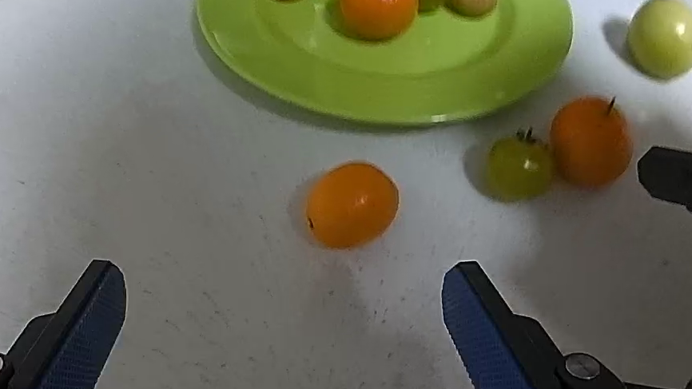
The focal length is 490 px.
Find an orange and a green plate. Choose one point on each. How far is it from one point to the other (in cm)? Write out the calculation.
Orange: pixel (353, 202), depth ≈ 17.3 cm
Green plate: pixel (451, 69), depth ≈ 23.6 cm
Offset in the image plane ≈ 8.2 cm
Depth offset = 23.6 - 17.3 = 6.3 cm
Total distance = sqrt(offset in the image plane^2 + depth offset^2) = sqrt(8.2^2 + 6.3^2) = 10.3 cm
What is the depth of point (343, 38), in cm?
25.9
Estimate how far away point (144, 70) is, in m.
0.265
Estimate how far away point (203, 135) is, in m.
0.231
